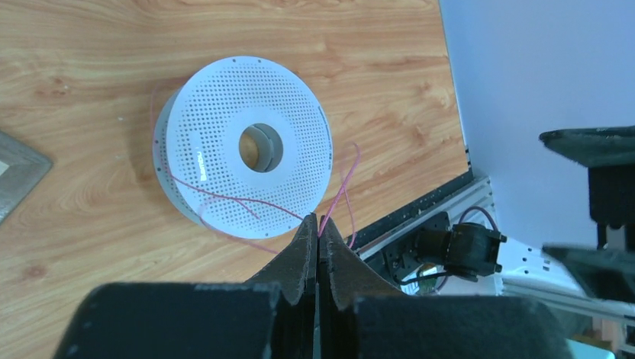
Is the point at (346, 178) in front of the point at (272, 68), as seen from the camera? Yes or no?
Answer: no
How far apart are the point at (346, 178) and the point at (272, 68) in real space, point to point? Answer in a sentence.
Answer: Between the point at (346, 178) and the point at (272, 68), the distance is 8.5 inches.
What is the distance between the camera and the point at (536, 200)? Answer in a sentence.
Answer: Relative to the camera, the point at (536, 200) sits at a depth of 29.0 inches.
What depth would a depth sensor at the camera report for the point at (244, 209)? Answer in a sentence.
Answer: The point at (244, 209) is at a depth of 13.7 inches.
